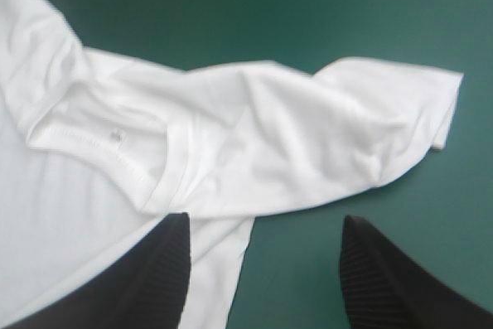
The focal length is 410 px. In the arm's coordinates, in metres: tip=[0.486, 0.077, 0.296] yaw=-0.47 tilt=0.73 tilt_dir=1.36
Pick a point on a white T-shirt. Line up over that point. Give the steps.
White T-shirt: at (227, 144)
Where the gripper would land: (320, 266)
Gap right in the image ≈ -0.077 m
Gap up in the image ≈ 0.100 m
Image right, in the arm's axes = (cos(yaw), sin(yaw)) = (cos(-0.47), sin(-0.47)) = (0.892, -0.453)
Image up, in the arm's axes = (-sin(yaw), cos(yaw)) = (0.453, 0.892)
Move = gap right × image right + gap up × image up = -0.077 × (0.892, -0.453) + 0.100 × (0.453, 0.892) = (-0.023, 0.124) m
Goal = tip + move = (0.486, 0.077) + (-0.023, 0.124) = (0.463, 0.201) m
Distance to move = √((-0.023)² + 0.124²) = 0.126 m
Lined up already (within 0.02 m)? 0.126 ≥ 0.02, so no
